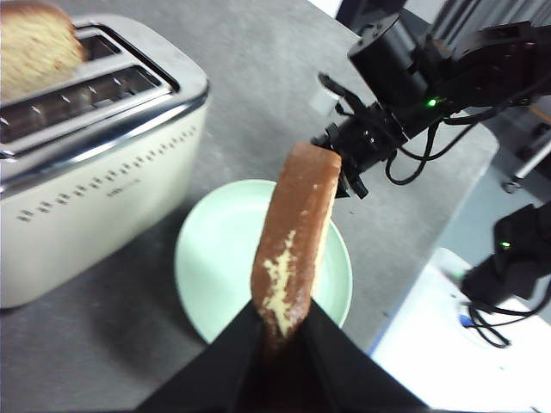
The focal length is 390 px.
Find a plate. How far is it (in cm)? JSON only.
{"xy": [220, 231], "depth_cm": 49.8}
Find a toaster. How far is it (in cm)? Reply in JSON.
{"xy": [98, 146], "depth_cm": 28.9}
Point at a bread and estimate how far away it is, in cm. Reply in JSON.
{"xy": [289, 253], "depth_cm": 9.3}
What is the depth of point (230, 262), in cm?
47.4
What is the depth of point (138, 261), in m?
0.441
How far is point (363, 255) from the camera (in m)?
0.555
